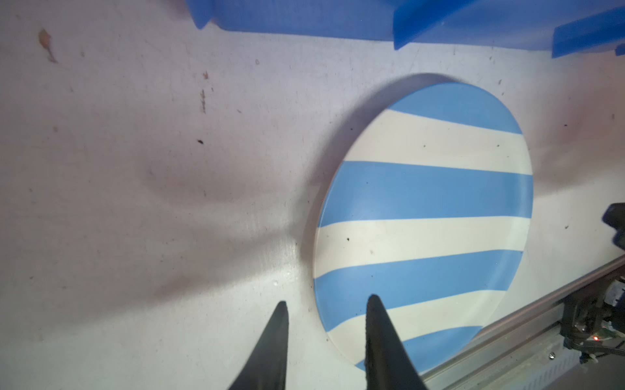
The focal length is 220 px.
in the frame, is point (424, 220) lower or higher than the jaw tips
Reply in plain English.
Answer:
Point (424, 220) is higher in the frame.
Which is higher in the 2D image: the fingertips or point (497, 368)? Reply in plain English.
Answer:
The fingertips are higher in the 2D image.
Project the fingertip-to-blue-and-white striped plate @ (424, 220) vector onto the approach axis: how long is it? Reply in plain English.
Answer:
The approach-axis offset between the TCP and the blue-and-white striped plate is 2.7 inches.
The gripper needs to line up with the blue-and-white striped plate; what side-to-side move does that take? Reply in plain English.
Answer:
The arm's lateral step to align the jaws with the blue-and-white striped plate is 3.1 inches to the right.
